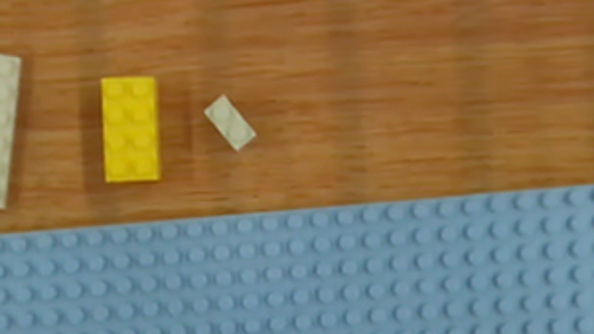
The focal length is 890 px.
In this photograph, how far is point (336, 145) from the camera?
0.929ft

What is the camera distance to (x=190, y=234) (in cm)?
27.9

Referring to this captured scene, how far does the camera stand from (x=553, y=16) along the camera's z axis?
0.941 feet

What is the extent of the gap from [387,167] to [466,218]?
30mm

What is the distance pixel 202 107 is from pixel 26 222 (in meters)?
0.07

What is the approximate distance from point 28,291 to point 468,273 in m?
0.14

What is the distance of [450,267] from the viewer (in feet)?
0.92

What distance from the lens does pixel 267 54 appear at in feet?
0.93

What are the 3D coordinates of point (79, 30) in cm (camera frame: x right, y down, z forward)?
(-6.9, -4.3, 28.4)

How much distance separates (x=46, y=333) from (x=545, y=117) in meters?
0.17

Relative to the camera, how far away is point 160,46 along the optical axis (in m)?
0.28

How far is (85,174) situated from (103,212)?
1.3cm

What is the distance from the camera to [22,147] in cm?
28.2

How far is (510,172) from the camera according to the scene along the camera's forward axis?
0.28 meters

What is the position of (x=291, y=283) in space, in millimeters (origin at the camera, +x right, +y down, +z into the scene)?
(-2, 37, 280)

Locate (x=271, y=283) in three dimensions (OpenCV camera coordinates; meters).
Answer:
(-0.008, 0.037, 0.280)

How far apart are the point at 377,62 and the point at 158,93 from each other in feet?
0.23

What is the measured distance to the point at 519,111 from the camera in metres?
0.28
